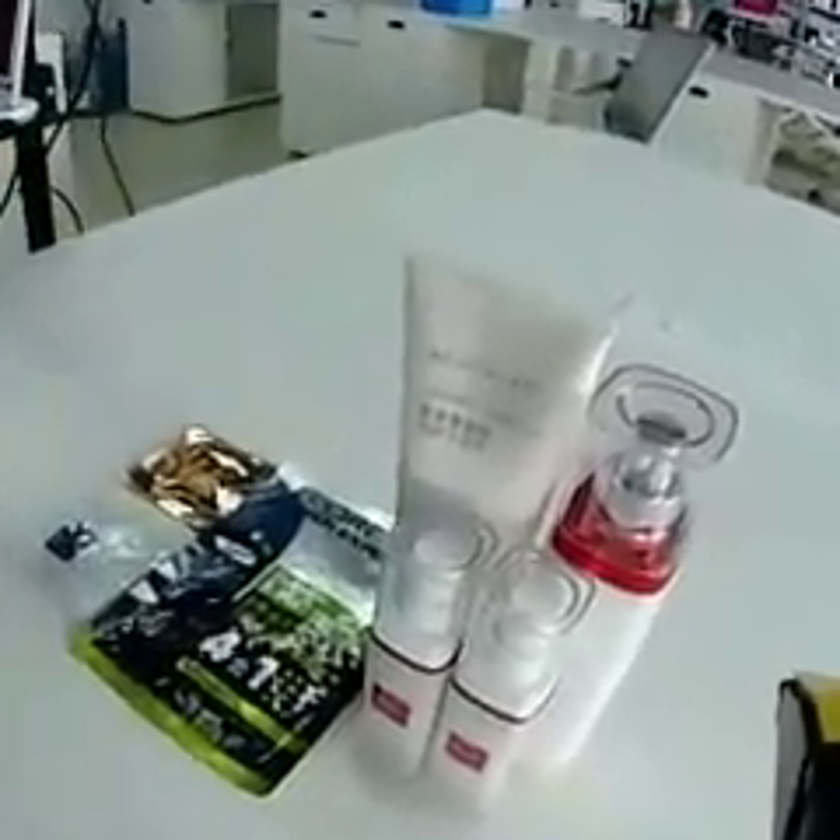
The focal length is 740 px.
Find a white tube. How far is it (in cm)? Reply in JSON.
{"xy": [505, 365], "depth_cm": 19.4}
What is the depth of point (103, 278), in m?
0.59
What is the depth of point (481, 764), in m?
0.21
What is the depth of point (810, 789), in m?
0.07
